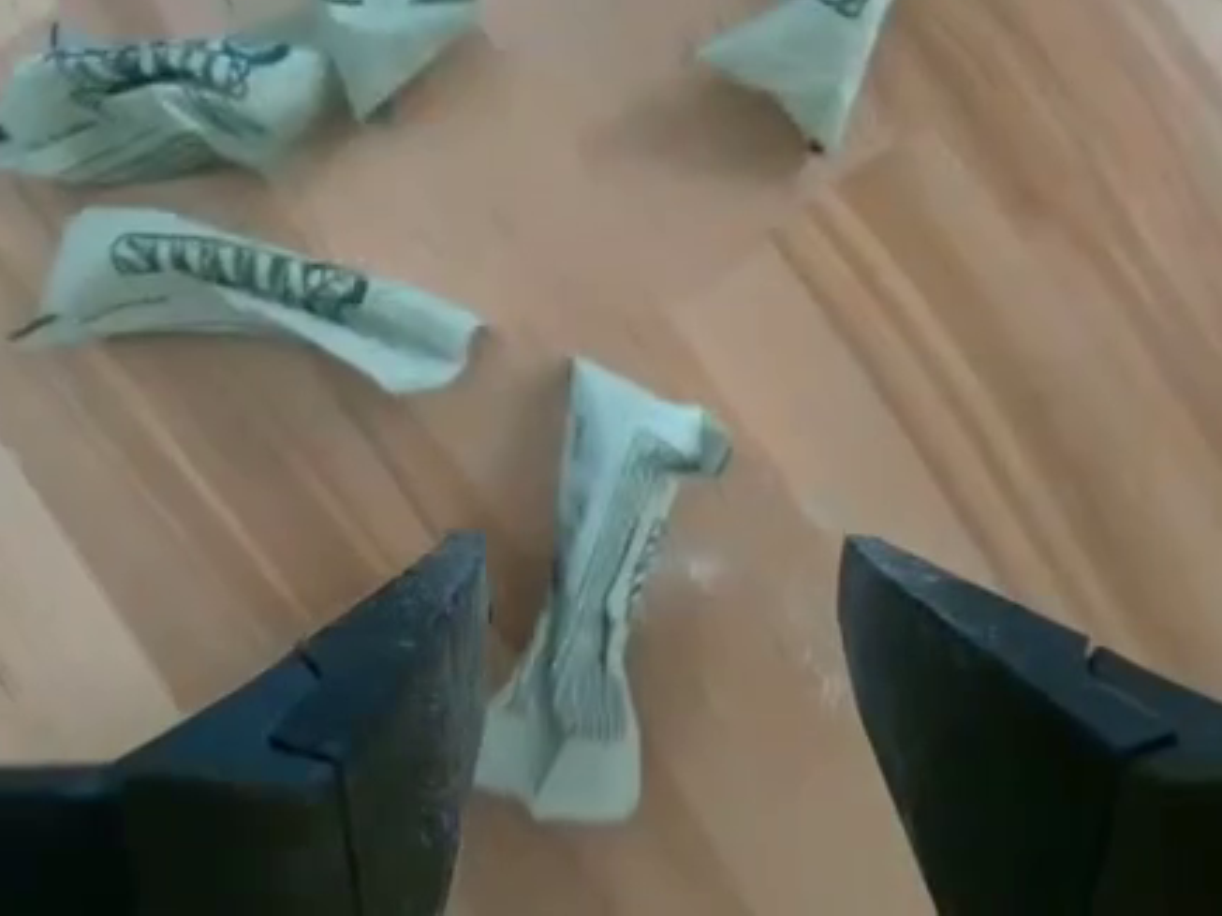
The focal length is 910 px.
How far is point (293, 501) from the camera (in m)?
0.127
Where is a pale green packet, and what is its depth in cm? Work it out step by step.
Position in the image: (155, 273)
Edges: (52, 271), (478, 328)
Span in pixels = sqrt((478 - 52)^2 + (328 - 271)^2) = 430 px
True span ≈ 5.9 cm
Distance = focal length * true span / span in pixels = 910 * 5.9 / 430 = 12.5 cm
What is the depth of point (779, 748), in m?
0.122
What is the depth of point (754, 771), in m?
0.122
